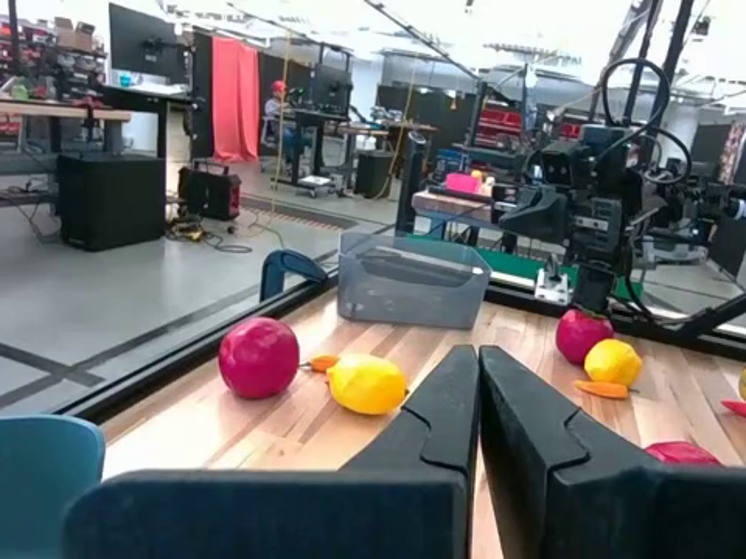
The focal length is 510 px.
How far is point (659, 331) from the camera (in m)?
0.724
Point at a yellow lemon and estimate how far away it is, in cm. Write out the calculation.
Location: (367, 382)
Edge pixels: (330, 384), (406, 384)
Apparent size = 406 − 330 = 76 px
Physical size ≈ 6.5 cm
Depth = focal length × physical size ÷ apparent size = 510 × 6.5 ÷ 76 = 43.6 cm
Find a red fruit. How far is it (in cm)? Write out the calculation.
Location: (582, 328)
Edge pixels: (561, 352), (596, 317)
Apparent size = √((596 − 561)² + (352 − 317)²) = 49 px
Physical size ≈ 5.9 cm
Depth = focal length × physical size ÷ apparent size = 510 × 5.9 ÷ 49 = 61.4 cm
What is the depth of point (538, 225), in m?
0.585
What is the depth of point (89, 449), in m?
0.244
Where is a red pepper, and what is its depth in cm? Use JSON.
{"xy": [740, 409], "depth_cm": 54.3}
